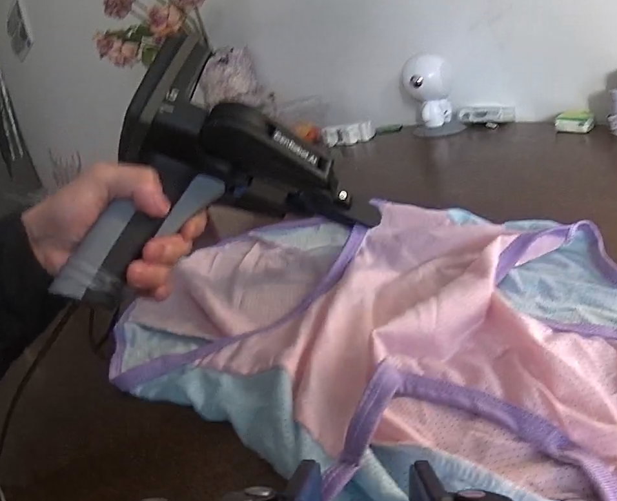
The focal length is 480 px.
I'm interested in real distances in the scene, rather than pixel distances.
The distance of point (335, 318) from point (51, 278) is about 186 millimeters.
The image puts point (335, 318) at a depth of 277 millimeters.
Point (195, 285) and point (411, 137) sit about 484 millimeters from each other.
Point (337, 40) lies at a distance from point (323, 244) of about 638 millimeters.
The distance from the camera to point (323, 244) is 414 millimeters.
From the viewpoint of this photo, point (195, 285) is 410 millimeters away.
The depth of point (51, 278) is 283 millimeters.
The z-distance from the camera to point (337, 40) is 895 millimeters.
